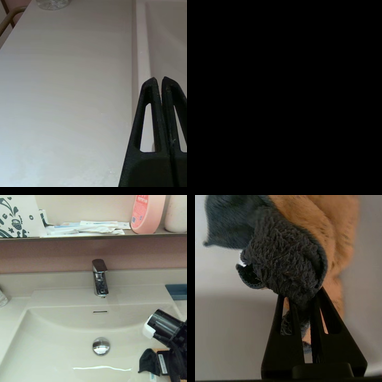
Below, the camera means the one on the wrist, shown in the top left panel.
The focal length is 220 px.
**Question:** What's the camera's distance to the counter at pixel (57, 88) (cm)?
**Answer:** 35.0 centimetres

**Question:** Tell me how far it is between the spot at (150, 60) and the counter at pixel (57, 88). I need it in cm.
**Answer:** 14.7 centimetres

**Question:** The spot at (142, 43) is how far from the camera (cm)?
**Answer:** 30.3 centimetres

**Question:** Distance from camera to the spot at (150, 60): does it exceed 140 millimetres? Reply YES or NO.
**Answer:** YES

